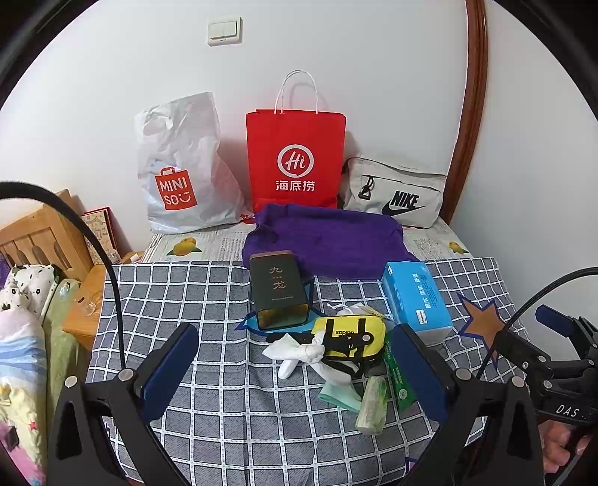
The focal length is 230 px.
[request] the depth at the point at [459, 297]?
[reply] 41.8 centimeters.
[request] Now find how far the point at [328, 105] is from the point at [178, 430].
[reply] 77.3 centimeters.
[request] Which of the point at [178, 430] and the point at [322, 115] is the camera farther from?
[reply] The point at [322, 115].
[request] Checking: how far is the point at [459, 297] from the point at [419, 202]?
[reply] 29.1 centimeters.
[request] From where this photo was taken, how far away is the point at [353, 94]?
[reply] 50.8 centimeters.
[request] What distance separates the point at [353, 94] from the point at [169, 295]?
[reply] 67.9 centimeters.
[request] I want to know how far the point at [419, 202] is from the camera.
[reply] 57.0 centimeters.
